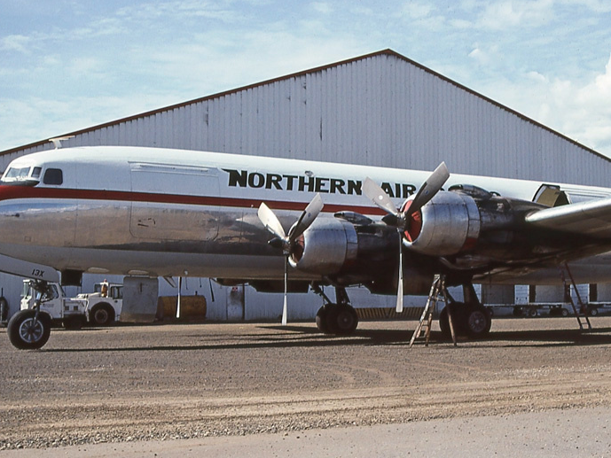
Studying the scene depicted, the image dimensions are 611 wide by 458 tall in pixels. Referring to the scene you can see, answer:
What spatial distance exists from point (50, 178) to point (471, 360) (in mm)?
9529

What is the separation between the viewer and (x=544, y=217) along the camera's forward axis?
16010mm

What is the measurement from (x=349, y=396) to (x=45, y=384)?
410 centimetres

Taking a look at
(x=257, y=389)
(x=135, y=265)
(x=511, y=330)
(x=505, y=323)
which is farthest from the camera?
(x=505, y=323)

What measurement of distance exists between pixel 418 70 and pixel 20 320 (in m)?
26.3

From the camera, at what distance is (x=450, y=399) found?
8.34 metres

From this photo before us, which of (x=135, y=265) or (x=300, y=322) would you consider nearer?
(x=135, y=265)

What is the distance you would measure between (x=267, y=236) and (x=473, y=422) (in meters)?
11.4

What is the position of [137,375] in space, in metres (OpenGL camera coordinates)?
(-2.43, -2.12, -10.82)

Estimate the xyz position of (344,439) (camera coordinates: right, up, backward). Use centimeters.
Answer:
(33, -179, -621)

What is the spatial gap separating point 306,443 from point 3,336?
61.3ft

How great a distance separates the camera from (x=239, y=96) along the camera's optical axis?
3355cm

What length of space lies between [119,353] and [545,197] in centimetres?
1080

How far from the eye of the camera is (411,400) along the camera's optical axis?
826 centimetres

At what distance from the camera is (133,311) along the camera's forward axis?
57.1 ft

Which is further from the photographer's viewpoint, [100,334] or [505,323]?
[505,323]

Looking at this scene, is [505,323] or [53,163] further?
[505,323]

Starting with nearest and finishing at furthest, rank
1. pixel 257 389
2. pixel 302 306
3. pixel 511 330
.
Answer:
pixel 257 389
pixel 511 330
pixel 302 306

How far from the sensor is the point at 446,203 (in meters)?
15.6

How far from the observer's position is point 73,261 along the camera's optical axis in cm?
1604

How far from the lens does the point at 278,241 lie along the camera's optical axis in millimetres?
16931

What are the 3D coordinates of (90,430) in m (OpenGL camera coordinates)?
(-1.94, -1.83, -6.78)

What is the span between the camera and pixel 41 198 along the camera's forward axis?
51.4ft
